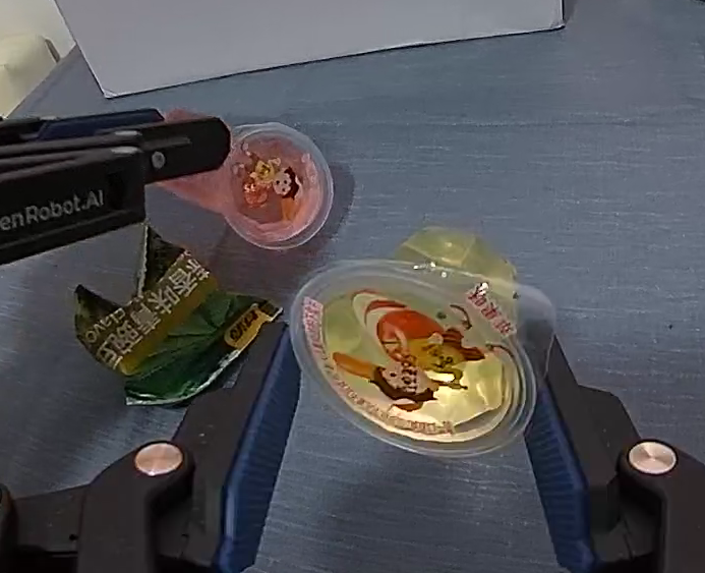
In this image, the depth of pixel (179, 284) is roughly 21.0 centimetres.
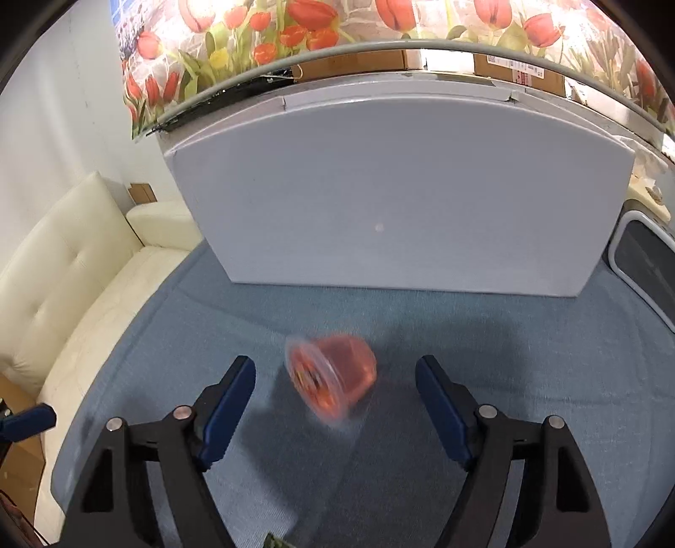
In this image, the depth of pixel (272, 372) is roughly 14.5 centimetres.
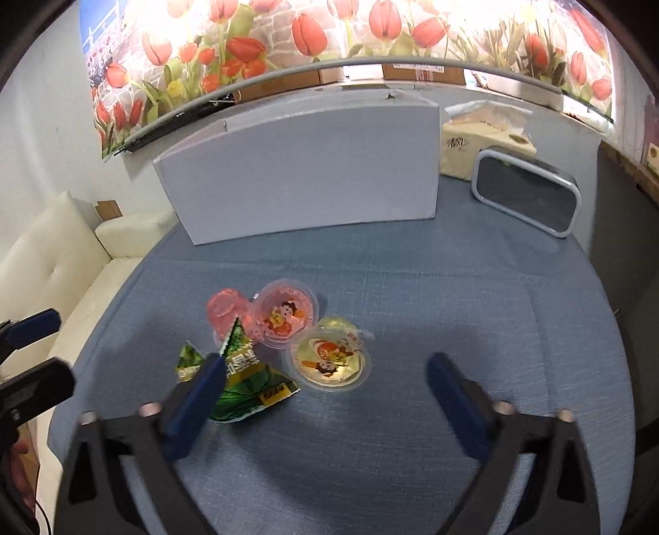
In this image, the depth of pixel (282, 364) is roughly 15.9 centimetres.
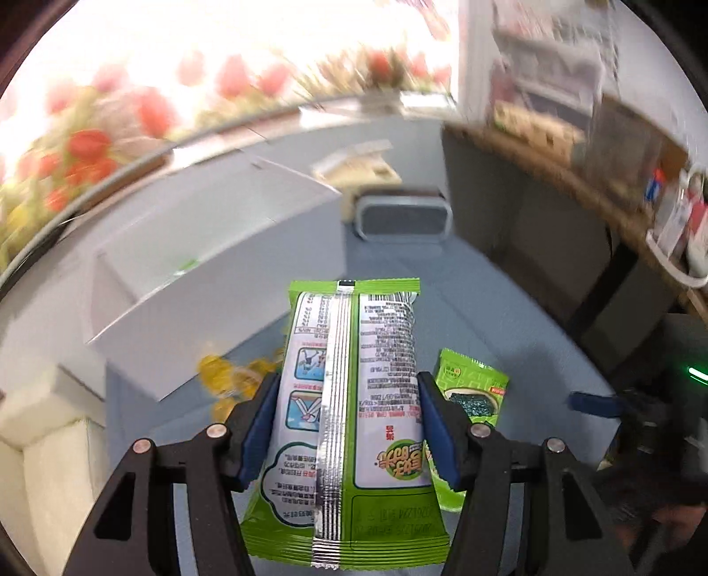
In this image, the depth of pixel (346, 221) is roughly 42.1 centimetres.
